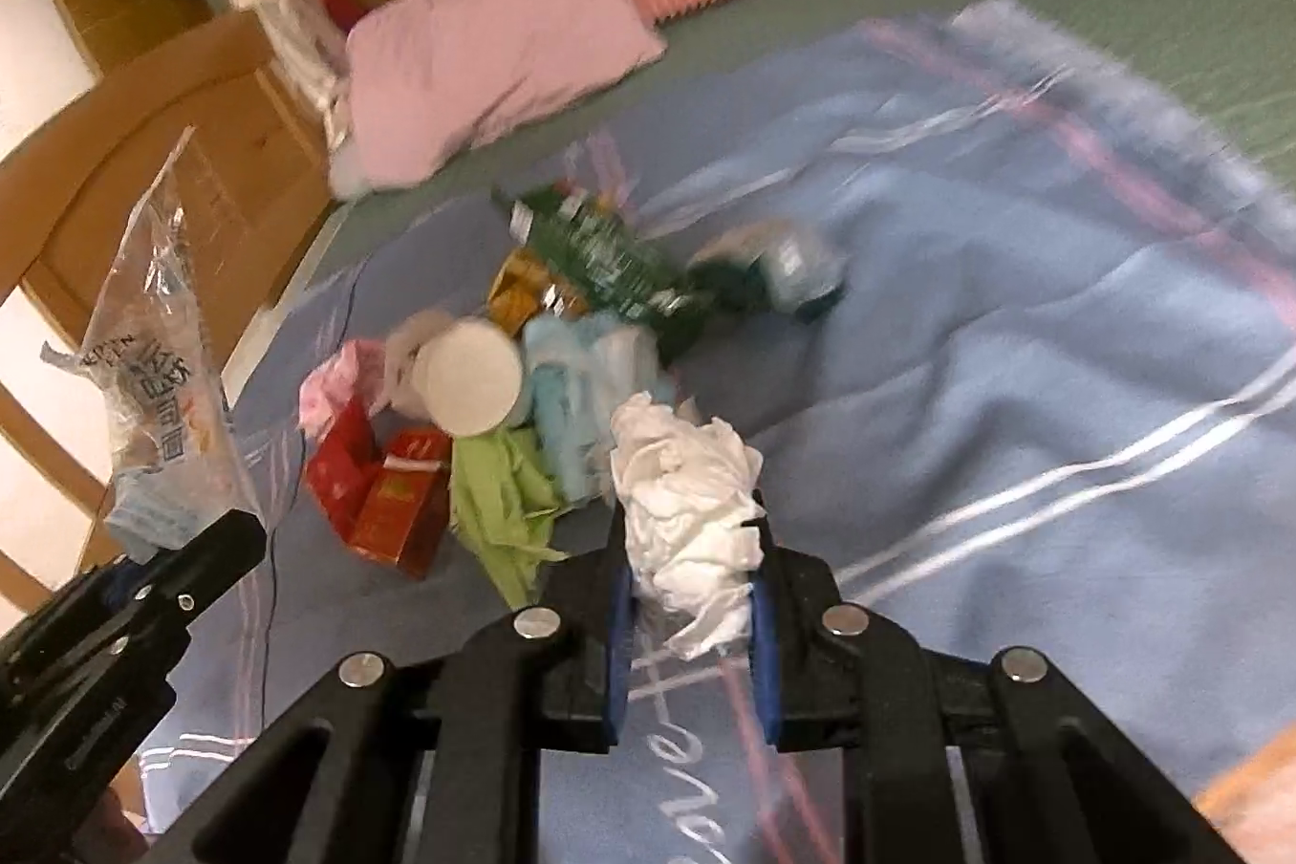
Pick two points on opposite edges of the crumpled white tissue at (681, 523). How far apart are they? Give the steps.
Actual span ≈ 2.6 cm
Endpoints: (625, 534), (761, 508)
Span in pixels = √((761 − 625)² + (534 − 508)²) = 138 px
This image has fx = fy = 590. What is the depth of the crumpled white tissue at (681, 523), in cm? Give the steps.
Distance from the camera = focal length × actual span / span in pixels = 590 × 2.6 / 138 = 11.1 cm
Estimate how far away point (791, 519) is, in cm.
24.0
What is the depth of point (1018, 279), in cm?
27.4
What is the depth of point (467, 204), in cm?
62.6
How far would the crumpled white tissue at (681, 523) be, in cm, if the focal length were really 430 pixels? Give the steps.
Distance from the camera = focal length × actual span / span in pixels = 430 × 2.6 / 138 = 8.1 cm
